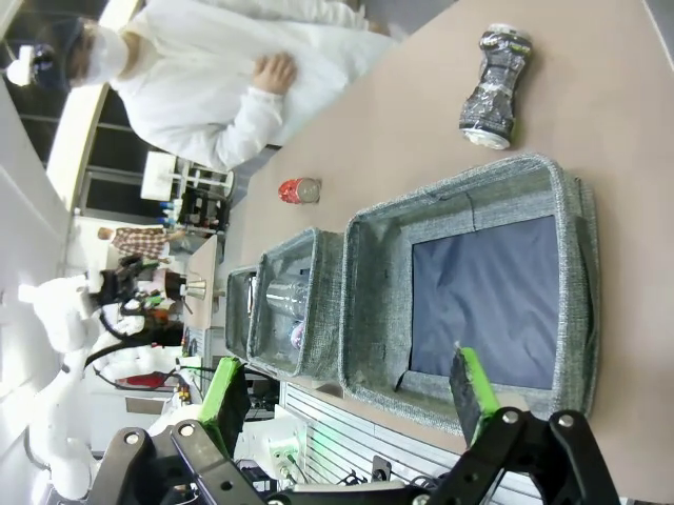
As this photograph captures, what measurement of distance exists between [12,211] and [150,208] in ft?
8.83

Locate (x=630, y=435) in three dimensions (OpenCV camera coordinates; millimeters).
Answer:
(239, 143, 221)

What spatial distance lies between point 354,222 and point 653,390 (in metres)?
0.37

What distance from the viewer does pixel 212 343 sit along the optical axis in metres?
2.43

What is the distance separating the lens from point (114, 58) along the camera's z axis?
627 mm

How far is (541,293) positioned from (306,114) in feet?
2.33

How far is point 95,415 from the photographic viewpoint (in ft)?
14.98

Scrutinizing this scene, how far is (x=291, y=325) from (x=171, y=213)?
4.71m

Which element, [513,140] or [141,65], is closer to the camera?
[513,140]

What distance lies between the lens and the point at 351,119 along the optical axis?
0.68 m

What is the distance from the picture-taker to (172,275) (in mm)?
4703

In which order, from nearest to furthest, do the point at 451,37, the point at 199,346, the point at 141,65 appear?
1. the point at 451,37
2. the point at 141,65
3. the point at 199,346

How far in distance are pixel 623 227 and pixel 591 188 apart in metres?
0.05

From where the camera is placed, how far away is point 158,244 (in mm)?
4439

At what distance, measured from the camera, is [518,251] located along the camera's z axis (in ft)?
1.13

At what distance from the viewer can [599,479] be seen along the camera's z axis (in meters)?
0.07

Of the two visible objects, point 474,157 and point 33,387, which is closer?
point 474,157

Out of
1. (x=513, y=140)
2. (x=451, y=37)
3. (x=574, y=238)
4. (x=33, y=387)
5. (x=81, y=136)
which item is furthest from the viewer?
(x=81, y=136)

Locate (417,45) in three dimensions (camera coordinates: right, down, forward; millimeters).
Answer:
(125, -334, 522)

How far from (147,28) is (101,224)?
5257 millimetres

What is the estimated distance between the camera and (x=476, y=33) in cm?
41.5

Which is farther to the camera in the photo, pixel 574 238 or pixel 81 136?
pixel 81 136

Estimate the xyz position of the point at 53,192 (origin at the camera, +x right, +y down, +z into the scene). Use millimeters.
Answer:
(-3493, -835, 3718)
